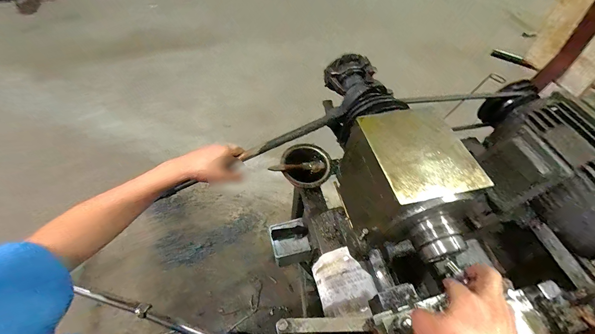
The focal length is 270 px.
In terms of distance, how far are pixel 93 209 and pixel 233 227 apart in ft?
3.450

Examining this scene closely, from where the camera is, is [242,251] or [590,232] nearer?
[590,232]

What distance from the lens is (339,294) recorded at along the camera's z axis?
1.852ft

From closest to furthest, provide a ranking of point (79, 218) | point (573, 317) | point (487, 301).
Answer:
point (487, 301) → point (79, 218) → point (573, 317)

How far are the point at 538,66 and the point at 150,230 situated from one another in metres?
1.652

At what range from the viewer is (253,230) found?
1.361 metres

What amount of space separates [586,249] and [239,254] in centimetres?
116.7

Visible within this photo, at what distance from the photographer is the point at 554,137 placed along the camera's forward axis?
519mm

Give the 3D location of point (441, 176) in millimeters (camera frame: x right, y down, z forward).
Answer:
(214, 15, 399)

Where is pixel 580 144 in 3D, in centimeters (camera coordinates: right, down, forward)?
(52.2, -4.1, 49.6)

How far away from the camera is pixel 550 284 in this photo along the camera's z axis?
17.01 inches

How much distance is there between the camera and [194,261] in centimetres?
126.7

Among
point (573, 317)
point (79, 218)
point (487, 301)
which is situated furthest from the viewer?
point (573, 317)

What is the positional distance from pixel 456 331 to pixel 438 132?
12.08 inches

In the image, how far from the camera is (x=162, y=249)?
129.0cm

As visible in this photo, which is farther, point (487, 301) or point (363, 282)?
point (363, 282)

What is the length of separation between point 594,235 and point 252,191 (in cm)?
128.5

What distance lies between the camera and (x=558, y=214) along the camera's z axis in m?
0.497

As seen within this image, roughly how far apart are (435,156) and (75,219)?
52.0cm

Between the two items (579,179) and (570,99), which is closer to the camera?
(579,179)

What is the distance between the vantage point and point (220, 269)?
4.118 ft

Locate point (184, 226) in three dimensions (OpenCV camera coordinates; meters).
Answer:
(-0.572, 0.301, 1.361)

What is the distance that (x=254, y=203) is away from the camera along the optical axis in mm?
1477
